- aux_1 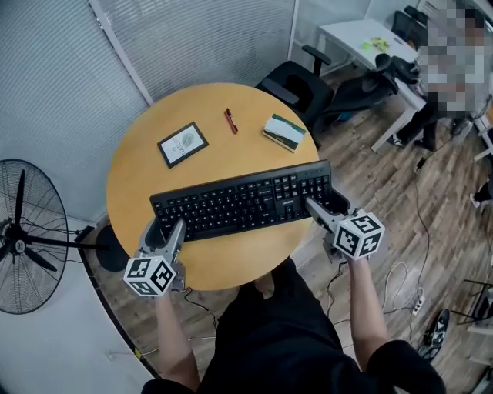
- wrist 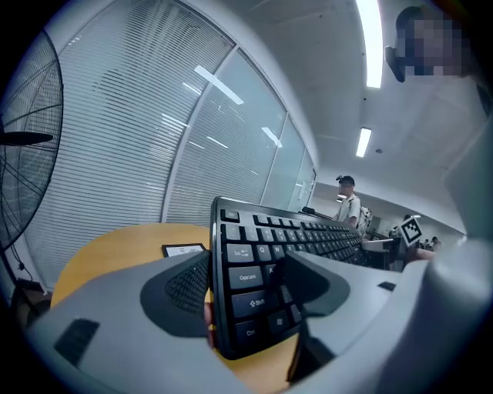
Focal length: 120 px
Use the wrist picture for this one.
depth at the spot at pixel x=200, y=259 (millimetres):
70
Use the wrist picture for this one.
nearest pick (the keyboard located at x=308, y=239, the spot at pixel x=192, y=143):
keyboard located at x=308, y=239
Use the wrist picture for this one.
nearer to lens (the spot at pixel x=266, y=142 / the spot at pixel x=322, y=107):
spot at pixel x=266, y=142
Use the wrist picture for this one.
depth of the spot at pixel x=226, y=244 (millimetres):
84
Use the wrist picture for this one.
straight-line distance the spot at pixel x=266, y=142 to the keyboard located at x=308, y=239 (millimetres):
1346
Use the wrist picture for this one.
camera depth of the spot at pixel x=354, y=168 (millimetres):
2816
